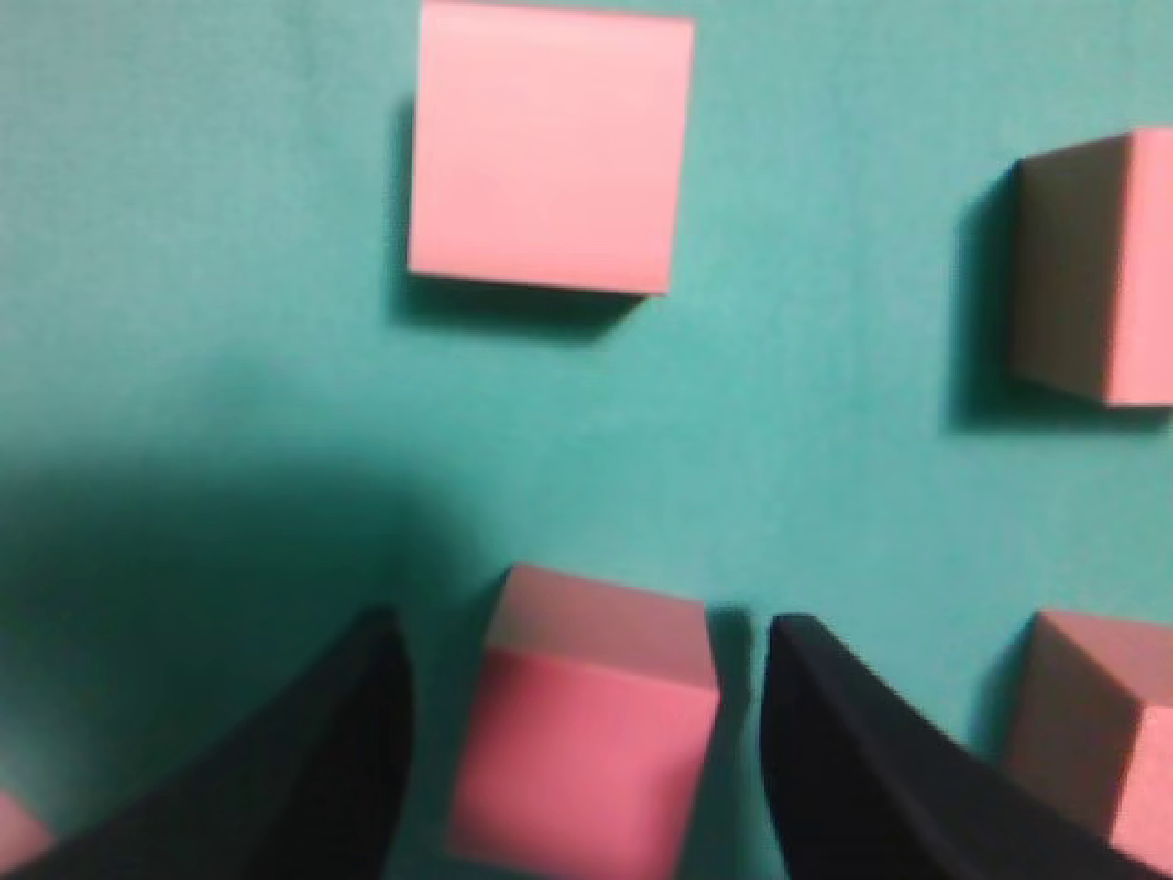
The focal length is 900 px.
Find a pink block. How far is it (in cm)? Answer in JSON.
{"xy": [596, 692], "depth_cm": 11.2}
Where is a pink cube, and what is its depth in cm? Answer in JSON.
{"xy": [1093, 321], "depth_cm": 10.8}
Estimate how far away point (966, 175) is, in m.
0.13
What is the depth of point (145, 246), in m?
0.14
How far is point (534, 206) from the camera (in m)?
0.11
